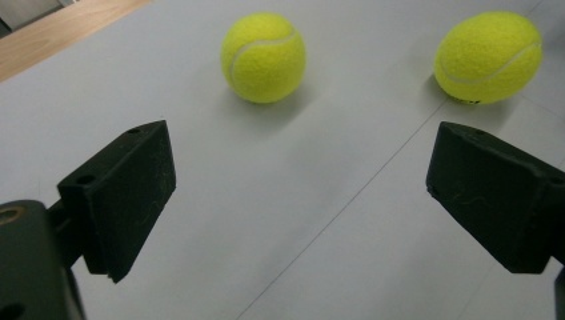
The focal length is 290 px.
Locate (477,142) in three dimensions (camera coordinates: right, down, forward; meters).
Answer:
(0.053, -0.005, 0.078)

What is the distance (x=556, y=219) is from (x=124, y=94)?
0.288m

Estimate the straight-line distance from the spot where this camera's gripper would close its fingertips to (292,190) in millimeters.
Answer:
106

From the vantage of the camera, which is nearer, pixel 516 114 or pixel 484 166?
pixel 484 166

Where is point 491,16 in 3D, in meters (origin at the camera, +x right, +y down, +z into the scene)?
(0.146, -0.100, 0.200)

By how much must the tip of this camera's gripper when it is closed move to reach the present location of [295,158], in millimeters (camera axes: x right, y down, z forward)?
(5, 3, 115)

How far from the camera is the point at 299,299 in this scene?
177 millimetres

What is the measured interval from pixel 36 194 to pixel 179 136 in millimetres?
111

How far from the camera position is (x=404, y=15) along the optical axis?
0.967 feet

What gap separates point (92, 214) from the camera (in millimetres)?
62

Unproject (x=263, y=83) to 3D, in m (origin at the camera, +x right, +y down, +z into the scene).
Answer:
(-0.014, -0.054, 0.205)

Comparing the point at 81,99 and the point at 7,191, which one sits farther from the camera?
the point at 81,99

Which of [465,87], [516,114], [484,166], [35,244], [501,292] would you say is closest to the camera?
[35,244]

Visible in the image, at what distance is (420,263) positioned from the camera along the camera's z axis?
0.186m

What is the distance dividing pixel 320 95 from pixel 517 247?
0.649ft

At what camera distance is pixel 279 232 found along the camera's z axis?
19.6 centimetres

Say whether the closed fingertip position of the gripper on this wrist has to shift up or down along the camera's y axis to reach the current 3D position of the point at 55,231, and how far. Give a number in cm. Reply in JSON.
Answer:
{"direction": "down", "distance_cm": 1.9}

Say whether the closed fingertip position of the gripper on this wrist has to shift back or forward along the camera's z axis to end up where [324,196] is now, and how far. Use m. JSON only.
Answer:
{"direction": "forward", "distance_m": 0.100}

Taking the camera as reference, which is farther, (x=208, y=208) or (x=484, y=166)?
(x=208, y=208)

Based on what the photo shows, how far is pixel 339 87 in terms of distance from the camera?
253 millimetres

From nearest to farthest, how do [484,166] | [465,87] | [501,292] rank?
1. [484,166]
2. [501,292]
3. [465,87]

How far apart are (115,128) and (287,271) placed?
0.181 m

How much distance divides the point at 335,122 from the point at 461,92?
0.097 m

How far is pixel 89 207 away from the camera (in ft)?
0.202

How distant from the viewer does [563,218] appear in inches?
2.49

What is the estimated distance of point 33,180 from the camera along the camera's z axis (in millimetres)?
219

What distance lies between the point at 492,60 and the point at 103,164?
0.766ft
